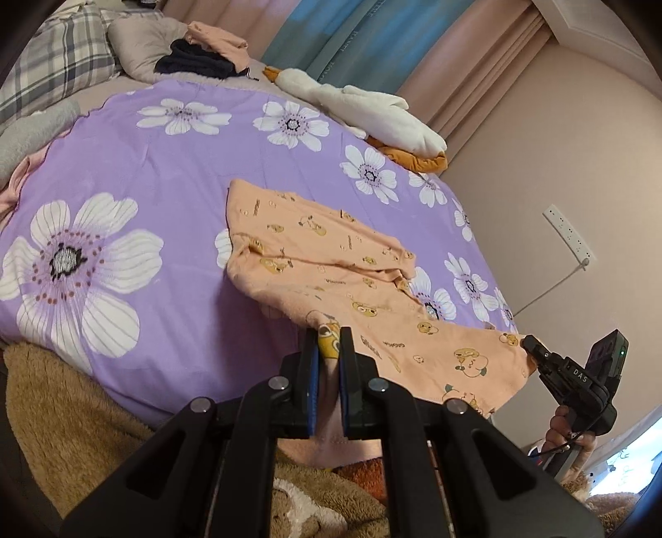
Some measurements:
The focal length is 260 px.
What's the distance between the bed at (x=166, y=166) and the point at (x=224, y=218)? Use mm.
=> 152 mm
the depth at the point at (x=140, y=183)? Use mm.
=> 271 mm
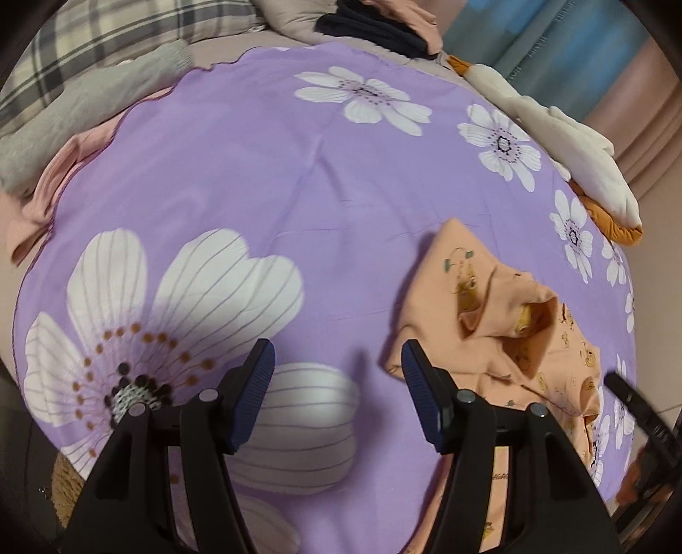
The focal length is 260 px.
What's the distance between the orange garment at (x=503, y=323) and the point at (x=298, y=88)? Use mm.
=> 371 mm
the depth at the point at (x=389, y=208)? Use mm.
=> 228 mm
